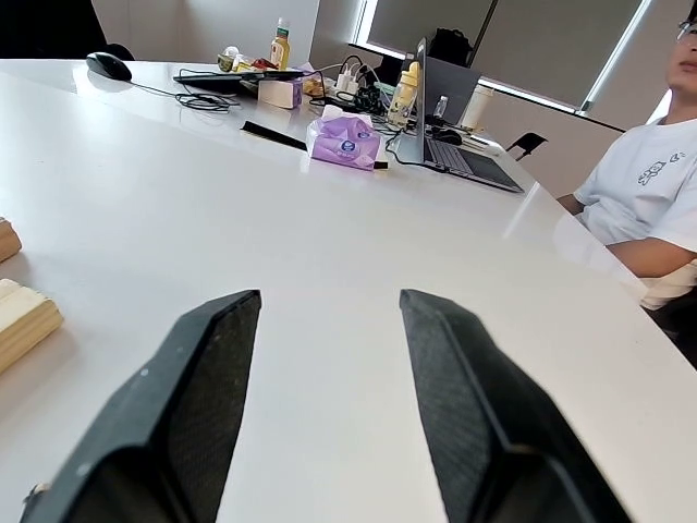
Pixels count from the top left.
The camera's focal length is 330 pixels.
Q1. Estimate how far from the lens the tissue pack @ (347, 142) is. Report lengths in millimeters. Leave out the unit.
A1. 570

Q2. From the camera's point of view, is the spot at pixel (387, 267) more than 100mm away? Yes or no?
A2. Yes

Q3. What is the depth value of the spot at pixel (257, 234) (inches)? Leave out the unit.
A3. 12.9

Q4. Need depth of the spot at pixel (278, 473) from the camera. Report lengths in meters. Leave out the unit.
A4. 0.159

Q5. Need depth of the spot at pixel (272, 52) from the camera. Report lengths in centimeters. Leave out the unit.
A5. 114.9

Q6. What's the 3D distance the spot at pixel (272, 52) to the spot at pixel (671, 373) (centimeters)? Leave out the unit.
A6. 132.8

